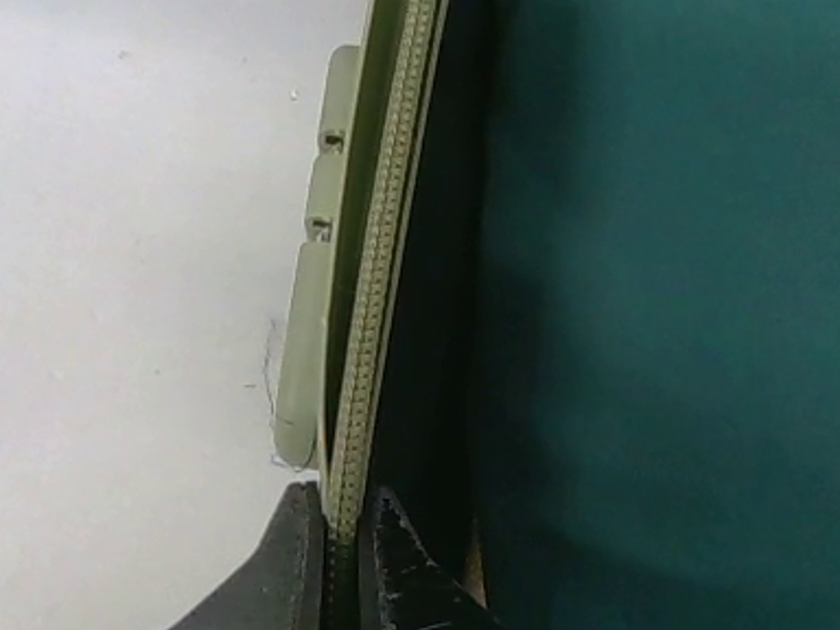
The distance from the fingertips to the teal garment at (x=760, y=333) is 3.4 inches.
